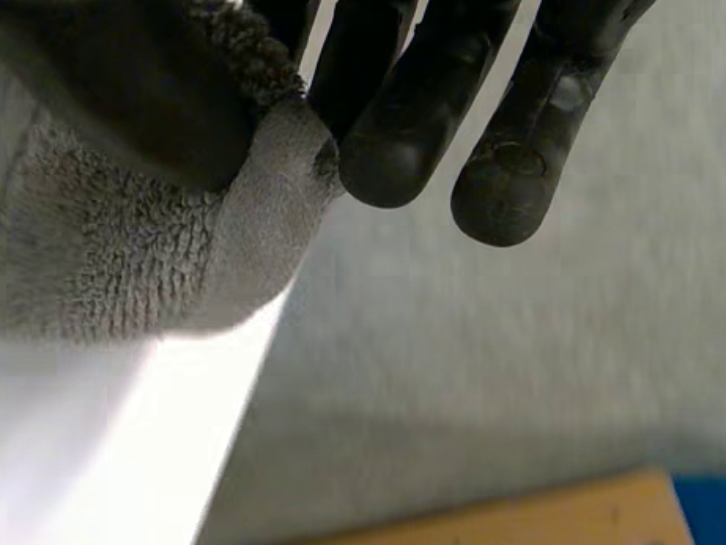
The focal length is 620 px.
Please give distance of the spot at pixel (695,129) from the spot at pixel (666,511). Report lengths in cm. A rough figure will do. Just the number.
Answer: 45
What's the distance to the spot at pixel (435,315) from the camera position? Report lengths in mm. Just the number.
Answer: 756
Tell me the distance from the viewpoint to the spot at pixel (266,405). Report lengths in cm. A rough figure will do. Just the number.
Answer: 87
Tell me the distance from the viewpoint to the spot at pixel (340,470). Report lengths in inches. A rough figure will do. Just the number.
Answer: 36
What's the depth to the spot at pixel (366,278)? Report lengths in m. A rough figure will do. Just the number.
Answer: 0.74
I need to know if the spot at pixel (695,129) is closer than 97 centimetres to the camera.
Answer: yes
